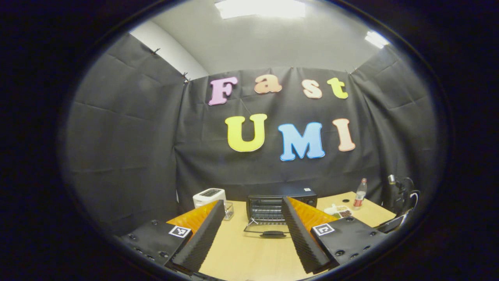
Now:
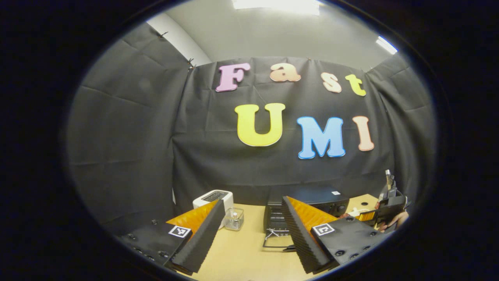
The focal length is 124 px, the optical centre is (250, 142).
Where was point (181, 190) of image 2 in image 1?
[183, 190]
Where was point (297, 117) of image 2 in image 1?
[278, 125]
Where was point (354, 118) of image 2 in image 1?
[334, 121]
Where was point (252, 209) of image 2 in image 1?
[240, 203]
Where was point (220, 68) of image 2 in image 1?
[211, 82]
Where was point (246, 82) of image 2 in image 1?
[234, 96]
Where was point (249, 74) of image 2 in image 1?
[237, 88]
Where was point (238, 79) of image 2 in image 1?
[227, 93]
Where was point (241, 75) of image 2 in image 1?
[229, 89]
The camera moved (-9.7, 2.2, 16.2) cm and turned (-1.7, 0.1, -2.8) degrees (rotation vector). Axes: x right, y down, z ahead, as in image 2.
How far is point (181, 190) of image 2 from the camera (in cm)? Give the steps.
Same point in image 1: (183, 190)
Lens distortion: too large to triangulate
Depth by eye ≈ 80.8 cm
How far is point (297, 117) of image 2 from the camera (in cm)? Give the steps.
Same point in image 1: (278, 125)
Lens distortion: too large to triangulate
Depth by eye ≈ 81.1 cm
